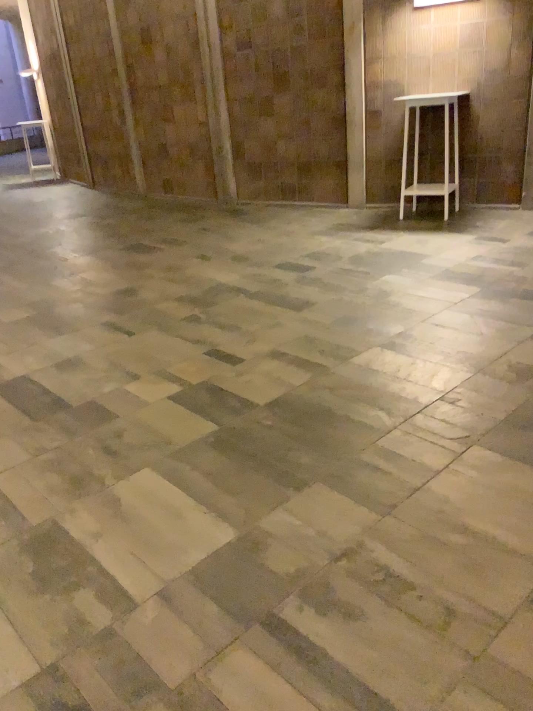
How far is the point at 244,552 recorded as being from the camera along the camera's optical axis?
192 cm

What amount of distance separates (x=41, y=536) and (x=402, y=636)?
1.27 meters

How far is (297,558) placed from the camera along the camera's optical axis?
1876 mm

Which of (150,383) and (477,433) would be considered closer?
(477,433)

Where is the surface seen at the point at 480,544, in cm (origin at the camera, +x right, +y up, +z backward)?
(68, -62, -186)

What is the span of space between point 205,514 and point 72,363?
1.72 m

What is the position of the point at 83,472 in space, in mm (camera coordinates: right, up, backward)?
(-748, -511, -2426)

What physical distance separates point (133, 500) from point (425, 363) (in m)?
1.65

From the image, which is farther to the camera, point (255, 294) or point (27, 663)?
point (255, 294)

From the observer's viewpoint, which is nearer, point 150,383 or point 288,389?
point 288,389

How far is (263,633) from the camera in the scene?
1630mm

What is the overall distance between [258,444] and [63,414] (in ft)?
3.44

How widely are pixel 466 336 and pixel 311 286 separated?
1436 mm

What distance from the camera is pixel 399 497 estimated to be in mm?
2109

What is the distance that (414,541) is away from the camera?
74.6 inches

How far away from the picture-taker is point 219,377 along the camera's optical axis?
3.13 m

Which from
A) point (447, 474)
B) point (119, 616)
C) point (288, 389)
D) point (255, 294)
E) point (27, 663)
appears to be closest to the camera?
point (27, 663)

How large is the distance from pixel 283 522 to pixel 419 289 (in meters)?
2.63

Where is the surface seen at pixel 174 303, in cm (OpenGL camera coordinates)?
(-67, 33, -436)

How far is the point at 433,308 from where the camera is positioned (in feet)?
12.5

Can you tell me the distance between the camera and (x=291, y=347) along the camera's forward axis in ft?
11.2

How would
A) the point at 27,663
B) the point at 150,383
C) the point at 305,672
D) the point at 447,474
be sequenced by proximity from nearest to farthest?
the point at 305,672
the point at 27,663
the point at 447,474
the point at 150,383

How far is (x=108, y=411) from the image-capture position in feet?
9.52
